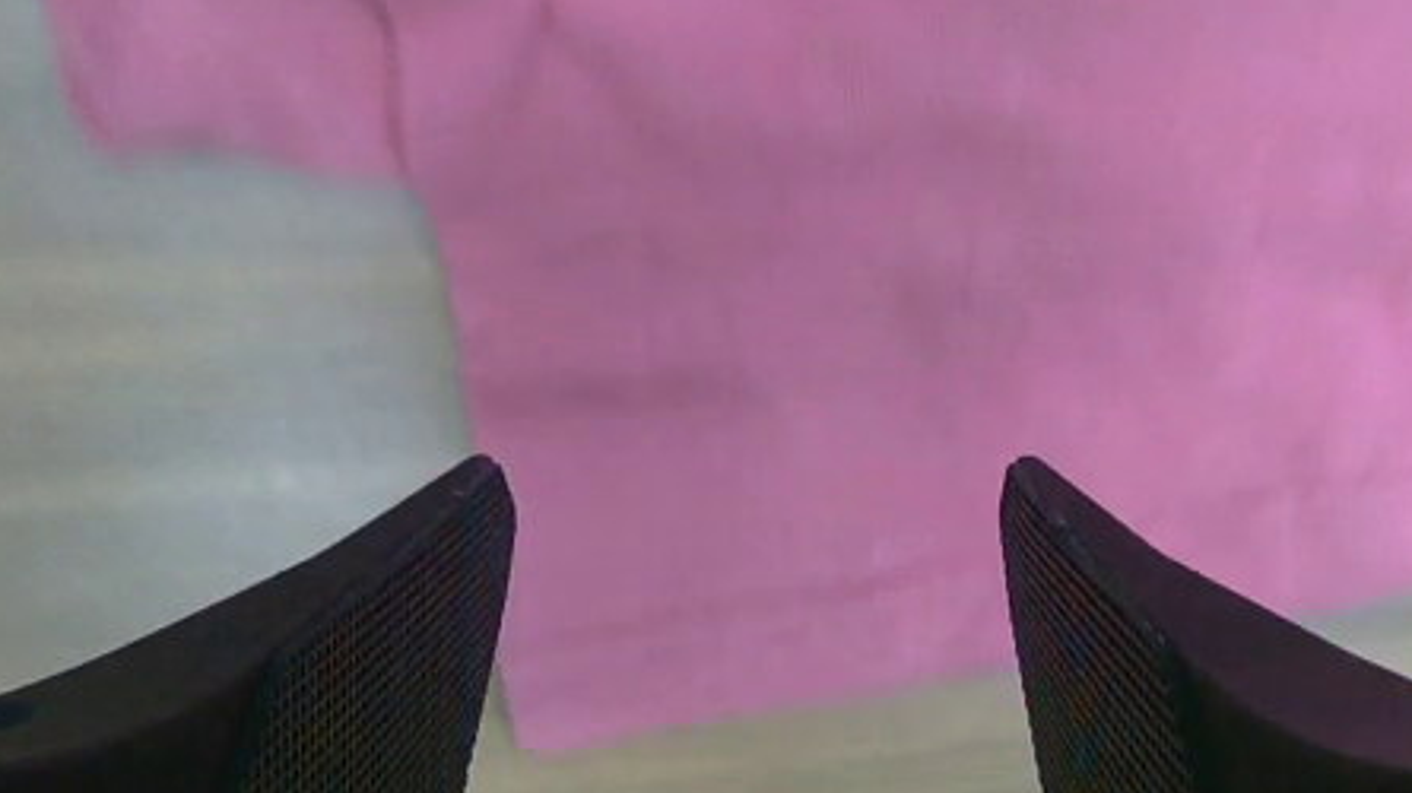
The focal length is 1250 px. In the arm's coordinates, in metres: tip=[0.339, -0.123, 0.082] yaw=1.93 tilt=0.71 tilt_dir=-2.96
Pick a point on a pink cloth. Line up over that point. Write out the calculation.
Pink cloth: at (937, 17)
Where the gripper would land: (708, 382)
Gap right in the image: about 0.036 m
Gap up in the image: about 0.059 m
Image right, in the arm's axes = (cos(yaw), sin(yaw)) = (cos(1.93), sin(1.93)) = (-0.352, 0.936)
Image up, in the arm's axes = (-sin(yaw), cos(yaw)) = (-0.936, -0.352)
Move = gap right * image right + gap up * image up = 0.036 * (-0.352, 0.936) + 0.059 * (-0.936, -0.352) = (-0.068, 0.013) m
Target = tip + move = (0.339, -0.123) + (-0.068, 0.013) = (0.271, -0.110) m
Length of the move = sqrt((-0.068)^2 + 0.013^2) = 0.069 m
Lined up to begin with (within 0.02 m)? 0.069 >= 0.02, so no
